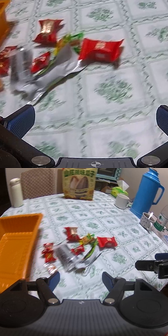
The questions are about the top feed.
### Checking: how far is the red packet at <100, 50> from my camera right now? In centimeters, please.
Approximately 28.3 centimeters

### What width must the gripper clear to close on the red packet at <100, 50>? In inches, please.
Approximately 1.3 inches

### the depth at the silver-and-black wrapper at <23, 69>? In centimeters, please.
Approximately 29.5 centimeters

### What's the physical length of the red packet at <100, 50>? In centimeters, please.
Approximately 6.8 centimeters

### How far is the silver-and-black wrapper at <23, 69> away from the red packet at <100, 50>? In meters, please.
Approximately 0.130 meters

